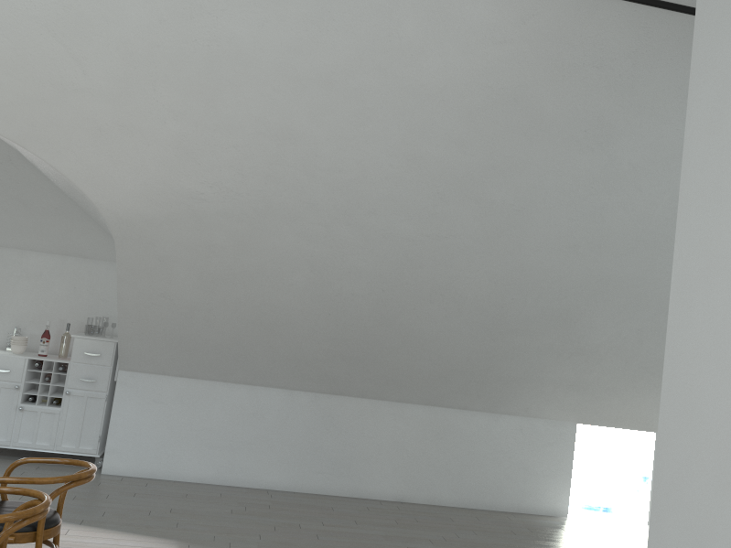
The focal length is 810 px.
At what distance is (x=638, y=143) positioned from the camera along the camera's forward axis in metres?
5.19

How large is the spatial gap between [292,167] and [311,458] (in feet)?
10.7

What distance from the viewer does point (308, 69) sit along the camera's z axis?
4.77 metres

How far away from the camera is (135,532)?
568 centimetres

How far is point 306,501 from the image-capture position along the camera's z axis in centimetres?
724

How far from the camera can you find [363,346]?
7028 millimetres

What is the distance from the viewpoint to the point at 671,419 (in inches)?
132

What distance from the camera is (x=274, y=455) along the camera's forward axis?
755 cm

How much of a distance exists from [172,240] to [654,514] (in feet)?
12.7

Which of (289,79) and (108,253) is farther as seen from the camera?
(108,253)

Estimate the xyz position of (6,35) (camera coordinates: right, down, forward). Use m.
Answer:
(-2.05, -1.37, 4.63)

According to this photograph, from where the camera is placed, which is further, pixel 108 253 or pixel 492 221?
pixel 108 253

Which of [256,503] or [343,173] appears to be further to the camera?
[256,503]

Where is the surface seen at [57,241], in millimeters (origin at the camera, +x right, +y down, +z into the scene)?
(-2957, -320, 7862)

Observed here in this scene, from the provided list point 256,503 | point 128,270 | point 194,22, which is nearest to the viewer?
point 194,22

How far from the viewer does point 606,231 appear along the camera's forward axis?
231 inches

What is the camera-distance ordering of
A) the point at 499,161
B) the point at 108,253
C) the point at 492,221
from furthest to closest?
the point at 108,253 → the point at 492,221 → the point at 499,161

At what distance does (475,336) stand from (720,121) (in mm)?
3840

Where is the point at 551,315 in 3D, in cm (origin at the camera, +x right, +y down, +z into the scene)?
(153, 34, 665)

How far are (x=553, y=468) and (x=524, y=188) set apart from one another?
3563 millimetres

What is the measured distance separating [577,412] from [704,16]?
5047 mm

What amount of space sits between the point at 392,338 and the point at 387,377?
2.03ft

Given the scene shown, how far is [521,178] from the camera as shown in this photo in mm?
5454
